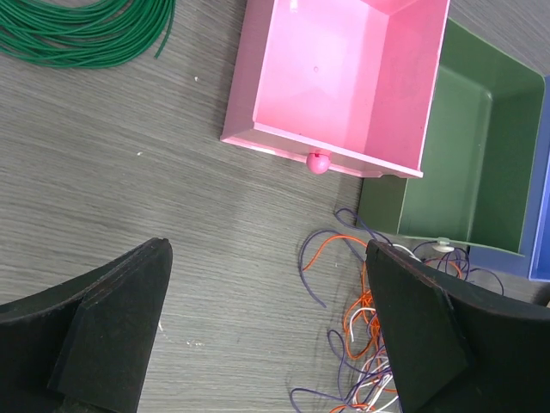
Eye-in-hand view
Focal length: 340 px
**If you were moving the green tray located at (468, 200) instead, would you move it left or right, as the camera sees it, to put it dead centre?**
Left.

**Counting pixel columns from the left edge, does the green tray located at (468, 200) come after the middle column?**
Yes.

